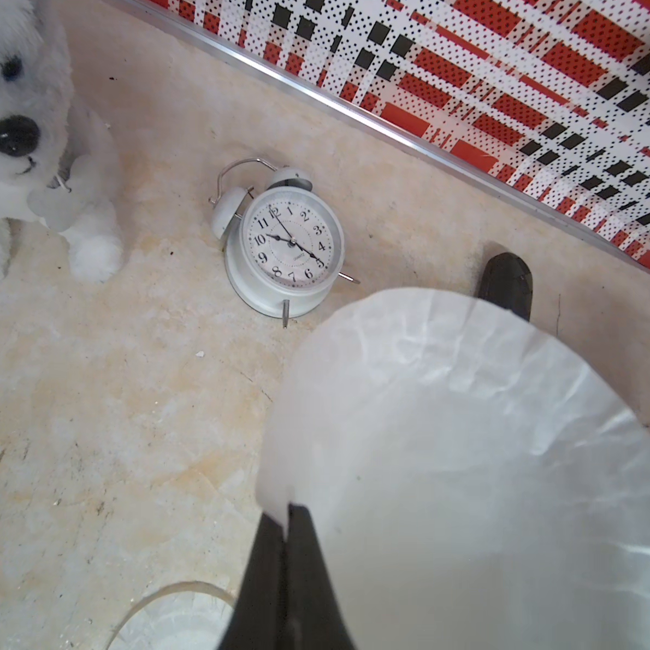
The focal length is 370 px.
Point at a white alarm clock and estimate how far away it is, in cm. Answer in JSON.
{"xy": [285, 243], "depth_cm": 34.8}
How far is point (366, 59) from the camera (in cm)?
45.6
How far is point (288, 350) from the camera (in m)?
0.37
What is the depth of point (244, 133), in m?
0.41
